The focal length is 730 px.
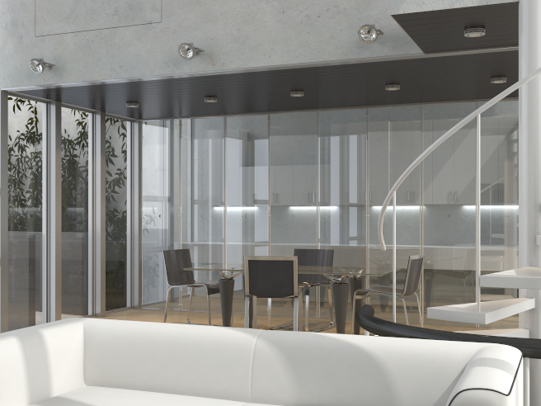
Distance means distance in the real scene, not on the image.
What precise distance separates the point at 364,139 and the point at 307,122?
82cm

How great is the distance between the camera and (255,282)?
24.1 ft

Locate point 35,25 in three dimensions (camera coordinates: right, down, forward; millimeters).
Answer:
(-2480, -1869, 7753)

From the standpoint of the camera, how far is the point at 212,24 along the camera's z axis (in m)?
6.97

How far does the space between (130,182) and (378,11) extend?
5213 millimetres

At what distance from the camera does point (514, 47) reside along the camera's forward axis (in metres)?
5.94

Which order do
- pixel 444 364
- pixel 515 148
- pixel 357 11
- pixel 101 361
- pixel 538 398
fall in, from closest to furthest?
pixel 444 364
pixel 101 361
pixel 538 398
pixel 357 11
pixel 515 148

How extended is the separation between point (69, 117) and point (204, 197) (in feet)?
6.83

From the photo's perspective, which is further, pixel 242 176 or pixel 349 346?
pixel 242 176

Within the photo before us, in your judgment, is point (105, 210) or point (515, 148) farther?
point (105, 210)

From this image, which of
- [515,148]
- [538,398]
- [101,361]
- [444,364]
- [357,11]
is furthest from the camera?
[515,148]

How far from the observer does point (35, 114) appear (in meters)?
8.59

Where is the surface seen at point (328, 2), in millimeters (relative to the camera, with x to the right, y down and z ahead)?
(517, -1777, 6536)

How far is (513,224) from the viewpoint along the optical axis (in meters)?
8.54

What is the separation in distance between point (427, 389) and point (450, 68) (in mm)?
4206

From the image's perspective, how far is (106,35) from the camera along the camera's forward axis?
7416 mm

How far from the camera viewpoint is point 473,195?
8687mm

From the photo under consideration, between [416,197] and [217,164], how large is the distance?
276cm

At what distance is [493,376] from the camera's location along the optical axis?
2.77m

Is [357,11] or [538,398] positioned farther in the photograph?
[357,11]

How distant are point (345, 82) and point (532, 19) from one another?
9.89ft

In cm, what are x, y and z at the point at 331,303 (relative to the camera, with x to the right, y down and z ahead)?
(72, 119, 865)

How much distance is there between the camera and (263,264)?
7.30 m
